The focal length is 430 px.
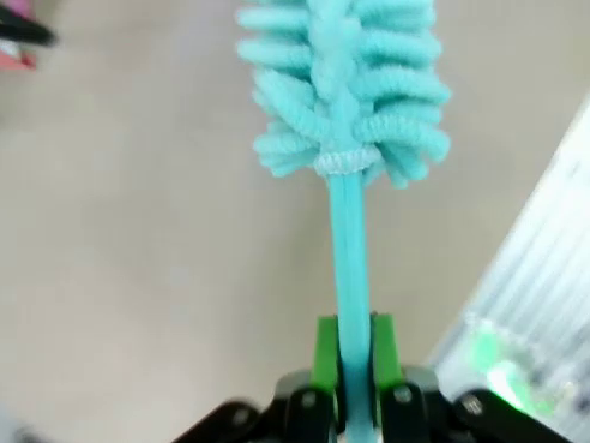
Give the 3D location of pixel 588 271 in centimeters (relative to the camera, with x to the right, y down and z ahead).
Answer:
(37.2, 6.6, 46.5)

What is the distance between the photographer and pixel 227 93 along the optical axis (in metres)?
0.299

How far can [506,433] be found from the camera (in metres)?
0.083

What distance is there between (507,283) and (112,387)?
44.9 cm

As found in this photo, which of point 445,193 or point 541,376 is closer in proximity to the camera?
point 445,193

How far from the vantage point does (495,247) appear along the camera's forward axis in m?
0.319

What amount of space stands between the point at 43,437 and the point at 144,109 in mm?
392

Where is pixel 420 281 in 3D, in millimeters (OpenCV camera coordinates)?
(98, 47, 329)

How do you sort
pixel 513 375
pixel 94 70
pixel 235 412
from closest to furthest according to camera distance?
pixel 235 412
pixel 94 70
pixel 513 375

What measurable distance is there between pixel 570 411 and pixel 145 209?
626mm

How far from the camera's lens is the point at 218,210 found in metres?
0.322

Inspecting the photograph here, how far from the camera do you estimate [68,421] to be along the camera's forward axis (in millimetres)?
392

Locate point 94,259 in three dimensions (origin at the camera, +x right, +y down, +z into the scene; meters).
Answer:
(-0.168, 0.032, 0.338)

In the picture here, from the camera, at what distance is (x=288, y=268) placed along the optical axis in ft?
1.086

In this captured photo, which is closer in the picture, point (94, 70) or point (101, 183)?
point (94, 70)

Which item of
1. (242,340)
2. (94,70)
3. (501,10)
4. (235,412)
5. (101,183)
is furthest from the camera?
(242,340)

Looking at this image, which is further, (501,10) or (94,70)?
(94,70)

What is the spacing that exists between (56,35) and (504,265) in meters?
0.513

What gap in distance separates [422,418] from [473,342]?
1.481ft

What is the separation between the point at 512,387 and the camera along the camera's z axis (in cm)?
45.2

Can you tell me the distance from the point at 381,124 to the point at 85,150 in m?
0.277

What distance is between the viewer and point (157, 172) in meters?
0.316

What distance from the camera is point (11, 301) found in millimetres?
355
